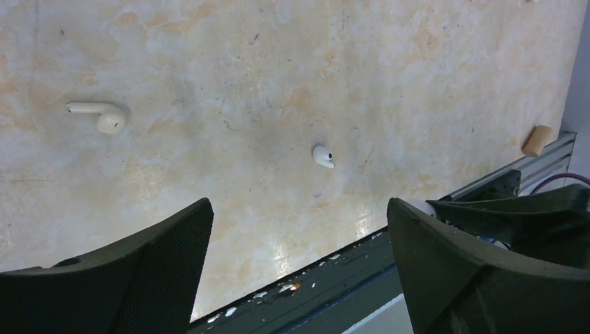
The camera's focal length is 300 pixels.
Query: So how far away from us is the spot at [130, 104] in this picture?
[A] 29 centimetres
[B] 20 centimetres
Result: [B] 20 centimetres
Query: Please tell me the depth of the spot at [353, 67] as seen from the camera.
[A] 53 centimetres
[B] 29 centimetres
Result: [B] 29 centimetres
Query: The spot at [412, 259] to the spot at [98, 296], how far?
[A] 6 centimetres
[B] 10 centimetres
Result: [B] 10 centimetres
Query: how far away is the spot at [98, 296] from the camera in this shot
[A] 3 centimetres
[B] 6 centimetres
[C] 1 centimetre
[D] 2 centimetres
Result: [B] 6 centimetres
Query: Tell me how far into the scene the spot at [412, 259] sits, measured from the camera.
[A] 24 centimetres
[B] 12 centimetres
Result: [B] 12 centimetres
